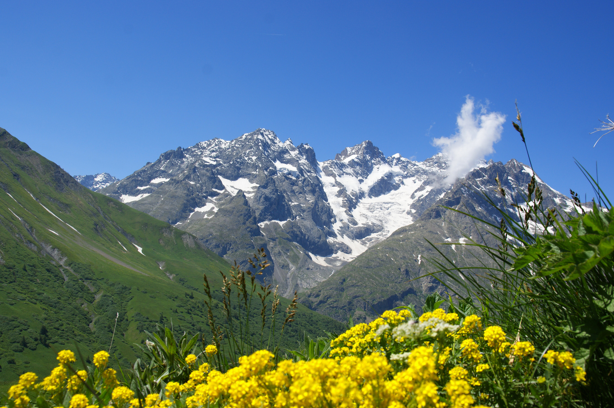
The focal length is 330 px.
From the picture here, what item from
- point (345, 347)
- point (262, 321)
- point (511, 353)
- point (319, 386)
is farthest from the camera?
point (262, 321)

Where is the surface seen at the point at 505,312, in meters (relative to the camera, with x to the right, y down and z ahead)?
(2.33, 1.27, 3.90)

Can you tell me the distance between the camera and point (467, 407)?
2065 mm

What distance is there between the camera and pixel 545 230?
136 inches

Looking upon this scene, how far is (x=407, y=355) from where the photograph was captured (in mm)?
2722

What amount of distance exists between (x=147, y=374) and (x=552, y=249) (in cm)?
544

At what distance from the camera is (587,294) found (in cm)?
263

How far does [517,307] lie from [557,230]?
4.78 ft

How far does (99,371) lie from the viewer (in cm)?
428

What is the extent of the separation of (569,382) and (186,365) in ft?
14.7

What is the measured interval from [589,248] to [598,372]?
101cm

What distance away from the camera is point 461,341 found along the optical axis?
376 cm

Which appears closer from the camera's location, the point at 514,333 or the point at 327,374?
the point at 327,374

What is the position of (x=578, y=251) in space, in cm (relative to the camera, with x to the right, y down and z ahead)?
(195, 34, 238)

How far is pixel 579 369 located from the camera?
2368mm

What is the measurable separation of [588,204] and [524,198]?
289 centimetres

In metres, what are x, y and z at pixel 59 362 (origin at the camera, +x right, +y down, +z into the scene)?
(-2.67, 1.71, 3.60)

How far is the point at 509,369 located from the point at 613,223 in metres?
1.60

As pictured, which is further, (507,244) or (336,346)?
(336,346)

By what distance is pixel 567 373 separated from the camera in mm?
2698

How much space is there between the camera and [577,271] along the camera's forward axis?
2.16 meters

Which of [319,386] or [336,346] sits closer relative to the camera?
[319,386]

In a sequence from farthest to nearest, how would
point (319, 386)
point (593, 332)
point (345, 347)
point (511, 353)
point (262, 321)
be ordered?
point (262, 321) > point (345, 347) > point (511, 353) > point (593, 332) > point (319, 386)
